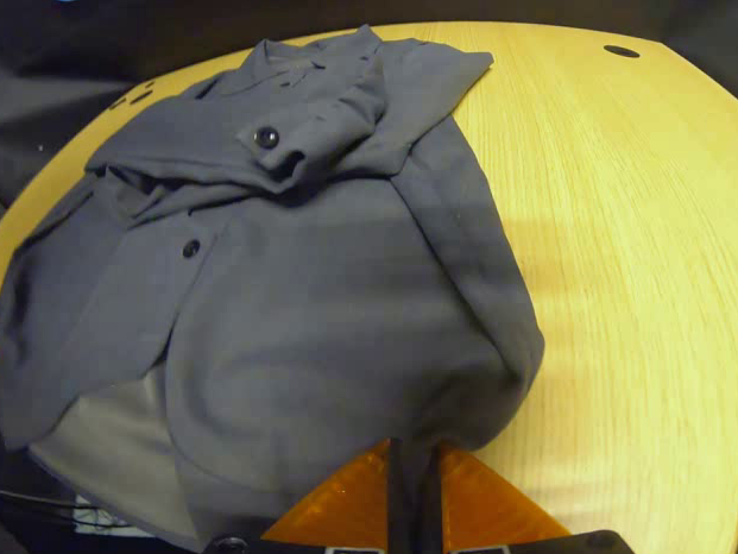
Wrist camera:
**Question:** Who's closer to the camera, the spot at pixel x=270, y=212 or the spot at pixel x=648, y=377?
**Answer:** spot at pixel x=648, y=377

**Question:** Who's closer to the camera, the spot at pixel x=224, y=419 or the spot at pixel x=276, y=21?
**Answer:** spot at pixel x=224, y=419

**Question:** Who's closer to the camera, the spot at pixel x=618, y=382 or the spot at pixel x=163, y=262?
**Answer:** spot at pixel x=618, y=382

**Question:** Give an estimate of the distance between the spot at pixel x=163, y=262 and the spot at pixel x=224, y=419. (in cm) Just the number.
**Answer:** 13.7

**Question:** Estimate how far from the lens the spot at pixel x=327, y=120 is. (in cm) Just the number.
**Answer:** 21.2

